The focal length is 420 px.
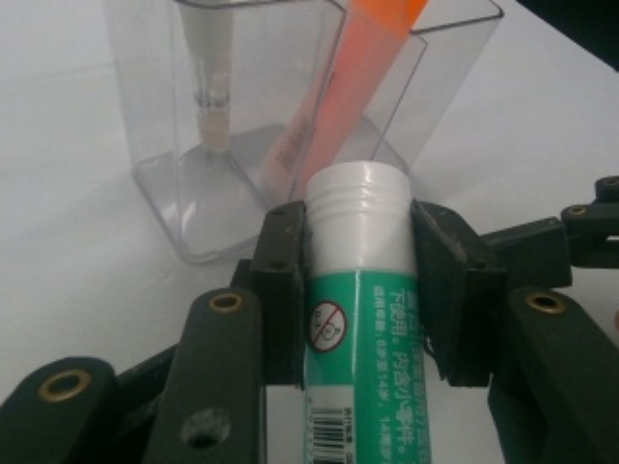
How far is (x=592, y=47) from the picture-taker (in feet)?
1.29

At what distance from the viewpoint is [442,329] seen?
77mm

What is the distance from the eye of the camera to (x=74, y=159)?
18.1cm

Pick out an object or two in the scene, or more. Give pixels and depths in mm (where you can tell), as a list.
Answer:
- glue stick (360, 290): 82 mm
- clear organizer (225, 124)

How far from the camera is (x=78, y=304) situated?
145 mm

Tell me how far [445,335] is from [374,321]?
0.043 feet

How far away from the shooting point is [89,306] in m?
0.14

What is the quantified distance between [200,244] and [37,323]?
0.191 feet

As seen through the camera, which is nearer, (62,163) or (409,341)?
(409,341)

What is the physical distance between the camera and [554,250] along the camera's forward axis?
0.436 ft

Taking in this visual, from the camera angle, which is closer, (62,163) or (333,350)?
(333,350)

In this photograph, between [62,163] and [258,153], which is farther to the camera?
[62,163]

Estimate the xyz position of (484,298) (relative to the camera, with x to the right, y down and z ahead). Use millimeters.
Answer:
(29, 11, 69)

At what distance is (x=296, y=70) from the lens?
0.362ft

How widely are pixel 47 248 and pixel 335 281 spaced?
123 millimetres

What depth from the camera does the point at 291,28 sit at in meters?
0.10

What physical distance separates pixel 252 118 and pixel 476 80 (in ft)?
0.78

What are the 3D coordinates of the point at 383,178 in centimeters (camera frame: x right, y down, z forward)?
(1.7, -1.2, 9.4)
